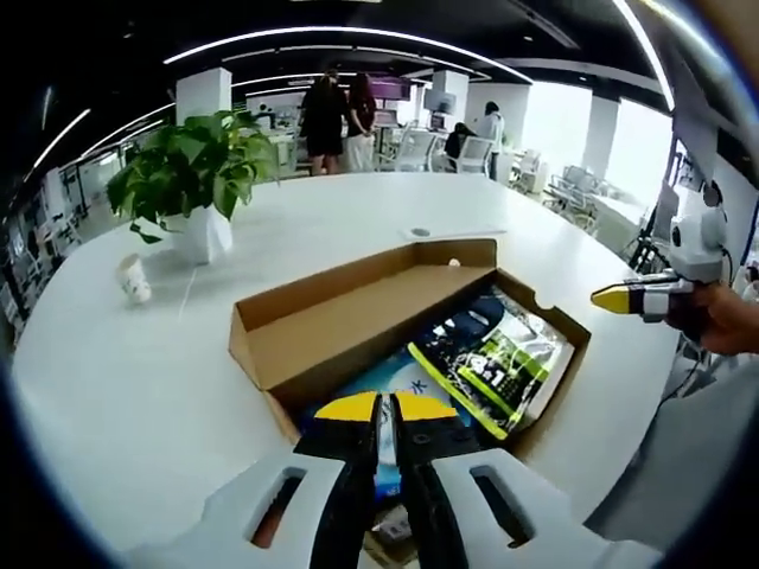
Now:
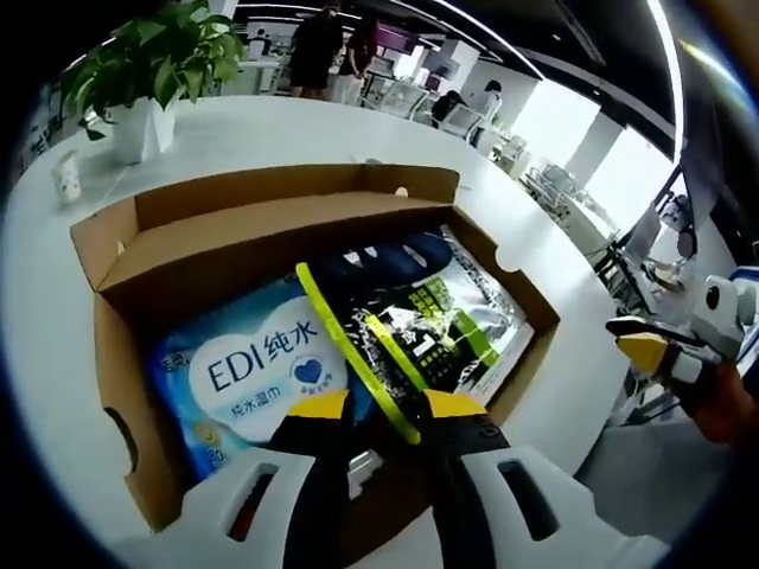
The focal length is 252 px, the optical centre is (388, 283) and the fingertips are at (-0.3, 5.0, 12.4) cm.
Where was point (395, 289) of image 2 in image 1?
[472, 346]
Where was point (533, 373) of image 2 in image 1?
[572, 380]
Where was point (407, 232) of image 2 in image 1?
[468, 300]
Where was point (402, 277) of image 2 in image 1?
[474, 337]
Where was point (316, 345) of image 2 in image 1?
[429, 393]
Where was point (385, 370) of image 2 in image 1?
[477, 399]
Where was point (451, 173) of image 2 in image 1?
[489, 242]
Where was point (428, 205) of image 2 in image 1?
[480, 275]
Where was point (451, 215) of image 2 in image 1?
[497, 275]
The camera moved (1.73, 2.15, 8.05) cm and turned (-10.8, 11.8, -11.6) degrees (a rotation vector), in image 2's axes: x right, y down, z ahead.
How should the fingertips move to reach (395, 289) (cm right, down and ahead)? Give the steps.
Match in image 1: (472, 346)
Lens distortion: too large to triangulate
Depth by eye ≈ 16.9 cm
Right of the camera = (x - centre x) · depth / focal length = (395 - 388) · 16.9 / 252 = 0.5 cm
Down from the camera = (y - centre y) · depth / focal length = (289 - 283) · 16.9 / 252 = 0.4 cm
Offset = (right, down, depth) - fingertips = (0.5, 0.4, 16.9) - (-0.3, 5.0, 12.4) = (0.8, -4.6, 4.5) cm
Would closing now pinch that exact spot? no
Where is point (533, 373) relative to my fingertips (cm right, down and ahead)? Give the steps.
Match in image 1: (572, 380)
Lens distortion: too large to triangulate
Depth by eye ≈ 13.6 cm
Right of the camera ≈ 9.3 cm
Down from the camera ≈ 5.9 cm
Offset = (right, down, depth) - fingertips = (9.3, 5.9, 13.6) - (-0.3, 5.0, 12.4) = (9.6, 0.9, 1.2) cm
Would closing now pinch that exact spot? no
